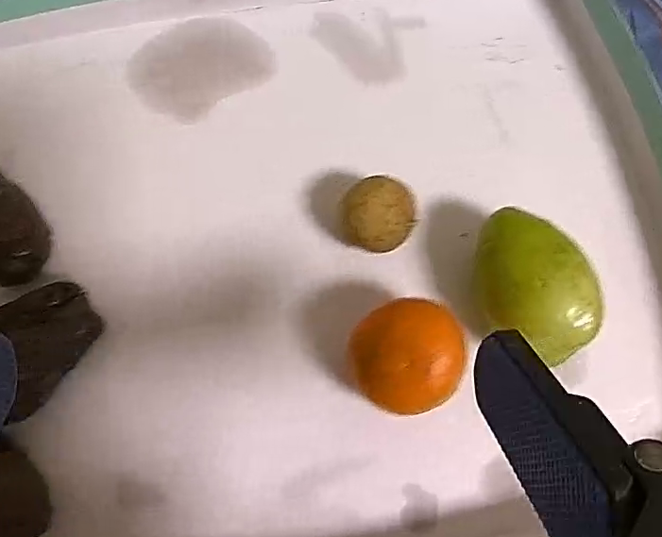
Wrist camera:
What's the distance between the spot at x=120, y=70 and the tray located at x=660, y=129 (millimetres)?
220
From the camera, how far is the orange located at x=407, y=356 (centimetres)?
16.2
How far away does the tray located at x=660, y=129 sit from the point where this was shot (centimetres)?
19.8
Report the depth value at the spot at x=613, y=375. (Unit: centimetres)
19.3
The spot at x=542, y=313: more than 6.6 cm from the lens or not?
yes
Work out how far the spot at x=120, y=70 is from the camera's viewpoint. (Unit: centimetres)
21.4
